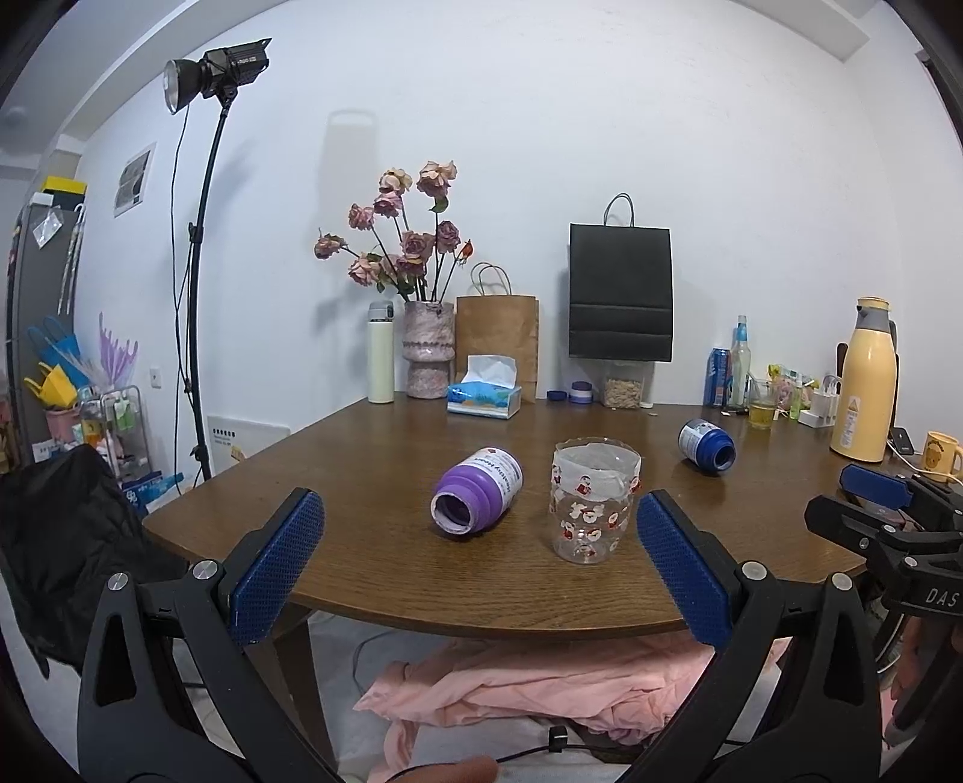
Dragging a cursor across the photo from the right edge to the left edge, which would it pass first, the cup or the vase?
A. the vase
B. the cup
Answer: B
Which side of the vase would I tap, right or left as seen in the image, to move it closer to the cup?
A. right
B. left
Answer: B
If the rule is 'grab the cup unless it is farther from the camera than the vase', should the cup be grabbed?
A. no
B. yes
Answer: B
